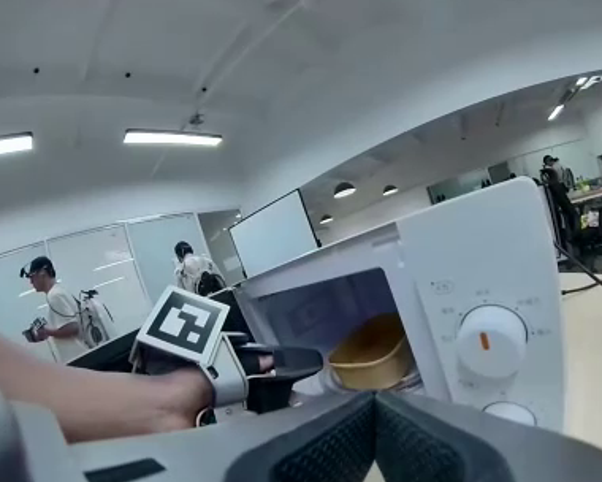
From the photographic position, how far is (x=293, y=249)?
256.1 centimetres

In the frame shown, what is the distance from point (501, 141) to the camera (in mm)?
2834

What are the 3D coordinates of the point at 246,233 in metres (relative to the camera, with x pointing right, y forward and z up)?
(-0.641, 2.923, 0.086)

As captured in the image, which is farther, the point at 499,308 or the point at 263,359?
the point at 263,359

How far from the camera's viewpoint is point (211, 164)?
415.6 centimetres

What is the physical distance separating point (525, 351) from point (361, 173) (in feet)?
14.257

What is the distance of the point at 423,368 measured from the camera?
169mm

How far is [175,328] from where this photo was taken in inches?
7.78

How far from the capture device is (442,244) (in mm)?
113

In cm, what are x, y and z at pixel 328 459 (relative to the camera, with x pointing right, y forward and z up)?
(0.4, 6.4, -7.5)

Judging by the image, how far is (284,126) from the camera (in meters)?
3.529

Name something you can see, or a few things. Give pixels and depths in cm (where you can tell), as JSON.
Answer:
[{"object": "microwave", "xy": [491, 302], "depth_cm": 9.5}, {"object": "food container", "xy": [368, 352]}]

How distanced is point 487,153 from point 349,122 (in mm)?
2313

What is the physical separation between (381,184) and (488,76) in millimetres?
2453

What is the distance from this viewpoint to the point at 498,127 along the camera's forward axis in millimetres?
2810

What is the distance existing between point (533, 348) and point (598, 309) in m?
0.382

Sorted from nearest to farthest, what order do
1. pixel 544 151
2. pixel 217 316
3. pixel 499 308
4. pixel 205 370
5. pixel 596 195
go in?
pixel 499 308
pixel 205 370
pixel 217 316
pixel 596 195
pixel 544 151

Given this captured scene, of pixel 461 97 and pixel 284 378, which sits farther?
pixel 461 97
